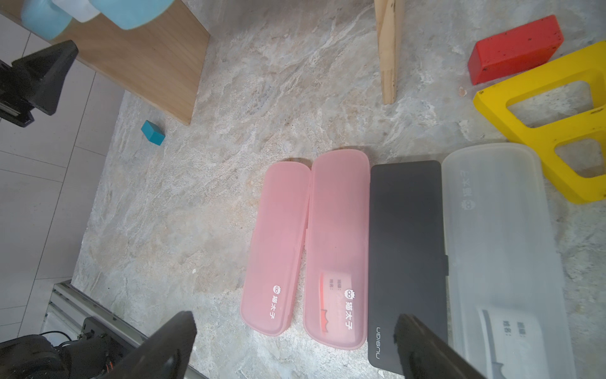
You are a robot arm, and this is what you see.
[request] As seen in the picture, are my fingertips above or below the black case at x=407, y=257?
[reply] Below.
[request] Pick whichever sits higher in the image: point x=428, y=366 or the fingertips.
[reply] The fingertips.
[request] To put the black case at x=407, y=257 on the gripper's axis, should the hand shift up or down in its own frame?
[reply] Down.
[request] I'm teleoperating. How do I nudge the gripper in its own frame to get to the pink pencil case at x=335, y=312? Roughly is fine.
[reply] Right: 5 cm, down: 13 cm, forward: 10 cm.
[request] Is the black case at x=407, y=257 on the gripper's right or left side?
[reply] Right.
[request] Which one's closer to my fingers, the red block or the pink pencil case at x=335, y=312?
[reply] The pink pencil case.
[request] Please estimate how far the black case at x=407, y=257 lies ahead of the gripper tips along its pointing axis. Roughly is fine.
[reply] Approximately 11 cm.
